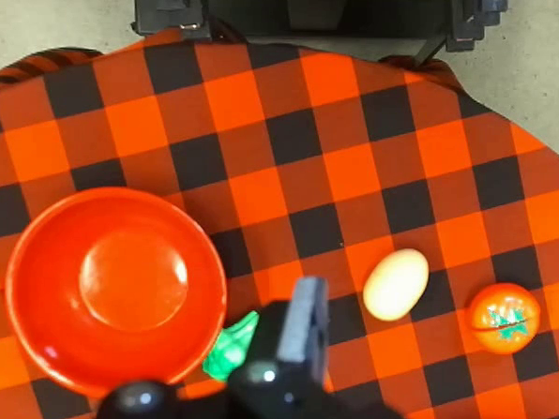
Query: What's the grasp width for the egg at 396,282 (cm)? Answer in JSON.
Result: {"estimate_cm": 4.4}
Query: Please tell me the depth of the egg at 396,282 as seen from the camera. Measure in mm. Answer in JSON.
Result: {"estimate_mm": 566}
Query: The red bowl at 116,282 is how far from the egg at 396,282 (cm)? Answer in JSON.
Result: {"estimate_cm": 23.3}
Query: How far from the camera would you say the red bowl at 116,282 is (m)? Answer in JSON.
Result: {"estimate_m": 0.575}
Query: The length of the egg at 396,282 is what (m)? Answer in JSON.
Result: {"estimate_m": 0.066}
